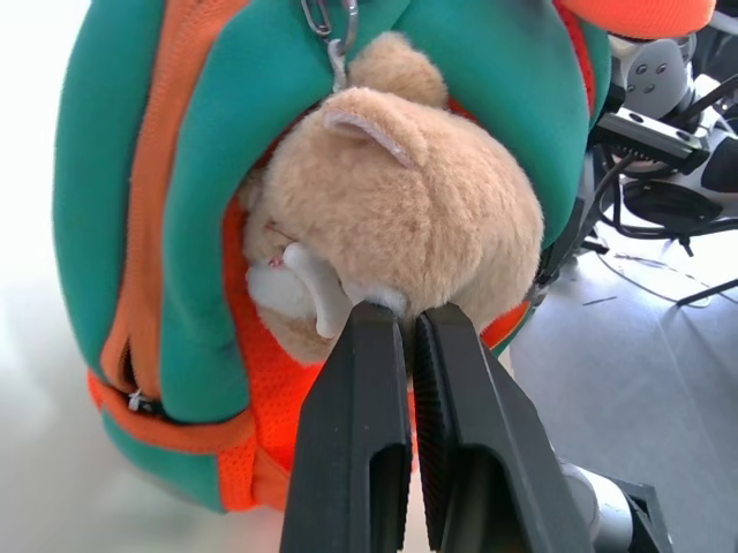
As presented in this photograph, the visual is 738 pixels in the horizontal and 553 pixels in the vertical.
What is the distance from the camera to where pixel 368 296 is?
0.282 feet

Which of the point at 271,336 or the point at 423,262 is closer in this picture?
the point at 423,262

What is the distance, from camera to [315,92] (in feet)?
0.314

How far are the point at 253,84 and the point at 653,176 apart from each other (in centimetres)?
30.8

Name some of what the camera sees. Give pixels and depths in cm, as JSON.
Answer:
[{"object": "small ear", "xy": [366, 123], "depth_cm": 8.4}]

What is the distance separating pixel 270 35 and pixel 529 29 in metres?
0.063

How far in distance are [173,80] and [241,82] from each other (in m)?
0.016

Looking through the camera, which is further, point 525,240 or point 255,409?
point 255,409

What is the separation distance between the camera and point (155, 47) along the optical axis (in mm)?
97

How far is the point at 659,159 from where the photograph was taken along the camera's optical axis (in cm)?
17.9

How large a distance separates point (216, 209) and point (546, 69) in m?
0.087

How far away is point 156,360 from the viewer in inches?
5.26

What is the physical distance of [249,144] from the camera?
95 mm

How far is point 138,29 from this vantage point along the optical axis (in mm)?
95

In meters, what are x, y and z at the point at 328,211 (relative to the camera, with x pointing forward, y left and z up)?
(0.089, 0.008, 0.013)

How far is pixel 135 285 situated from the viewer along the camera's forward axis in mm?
123

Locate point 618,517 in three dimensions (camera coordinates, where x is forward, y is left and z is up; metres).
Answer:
(0.357, -0.198, -0.191)
